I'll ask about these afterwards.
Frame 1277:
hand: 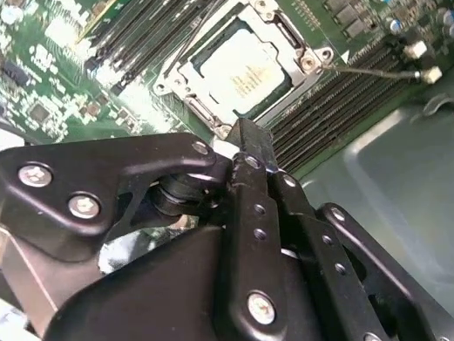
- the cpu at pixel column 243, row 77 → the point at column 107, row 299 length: 7.1 in.
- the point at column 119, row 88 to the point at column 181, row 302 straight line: 7.5 in.
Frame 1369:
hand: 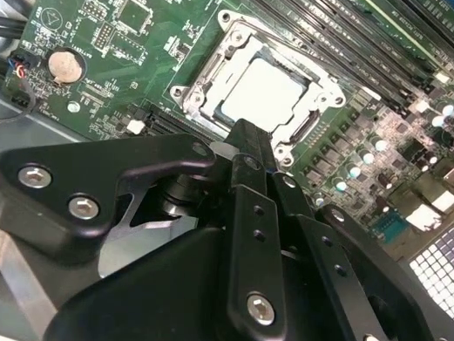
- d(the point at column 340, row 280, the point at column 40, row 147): 3.1 in.
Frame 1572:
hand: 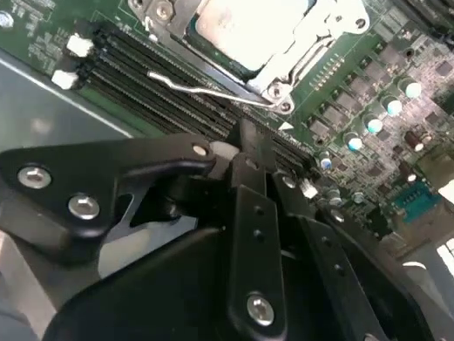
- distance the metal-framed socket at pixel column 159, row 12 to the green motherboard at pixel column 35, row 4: 2.2 in.
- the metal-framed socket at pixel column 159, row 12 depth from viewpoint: 5.6 in.
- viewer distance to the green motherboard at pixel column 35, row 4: 5.7 in.
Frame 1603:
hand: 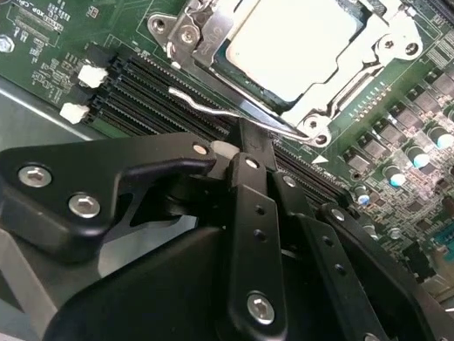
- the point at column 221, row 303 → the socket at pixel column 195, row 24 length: 4.4 in.
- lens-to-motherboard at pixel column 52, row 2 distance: 5.5 in.
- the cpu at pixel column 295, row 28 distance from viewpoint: 5.4 in.
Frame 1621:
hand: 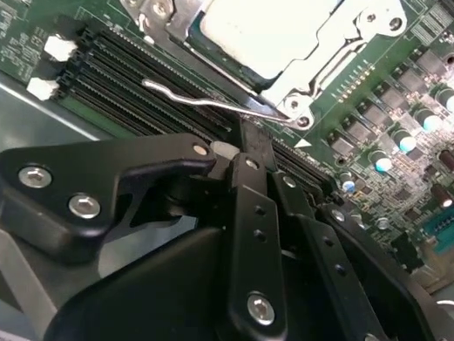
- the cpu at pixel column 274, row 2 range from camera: 5.2 in.
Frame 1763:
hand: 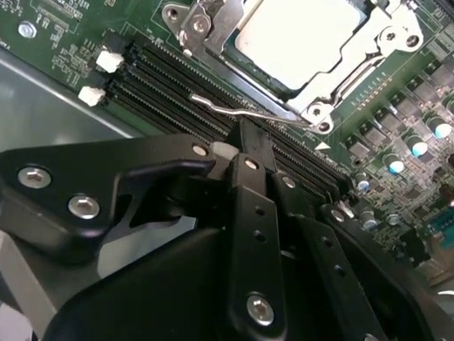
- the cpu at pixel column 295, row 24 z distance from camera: 5.8 in.
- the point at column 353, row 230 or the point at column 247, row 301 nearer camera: The point at column 247, row 301.
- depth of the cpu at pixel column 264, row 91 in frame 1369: 8.7 in.
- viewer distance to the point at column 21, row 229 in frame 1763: 2.7 in.
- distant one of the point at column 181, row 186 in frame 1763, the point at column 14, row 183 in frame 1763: The point at column 181, row 186 in frame 1763.
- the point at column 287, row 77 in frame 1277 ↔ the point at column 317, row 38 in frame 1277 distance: 1.2 in.
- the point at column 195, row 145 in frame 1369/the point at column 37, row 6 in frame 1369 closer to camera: The point at column 195, row 145 in frame 1369.
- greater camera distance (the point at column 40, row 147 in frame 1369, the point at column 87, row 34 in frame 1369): The point at column 87, row 34 in frame 1369.
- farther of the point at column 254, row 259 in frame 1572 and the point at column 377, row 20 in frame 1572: The point at column 377, row 20 in frame 1572.
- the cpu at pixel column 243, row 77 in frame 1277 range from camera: 8.6 in.
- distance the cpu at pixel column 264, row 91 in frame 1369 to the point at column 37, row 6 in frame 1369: 5.7 in.
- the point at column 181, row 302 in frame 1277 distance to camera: 2.7 in.
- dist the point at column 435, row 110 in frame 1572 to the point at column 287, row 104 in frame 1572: 3.0 in.
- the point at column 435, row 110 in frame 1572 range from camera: 6.8 in.
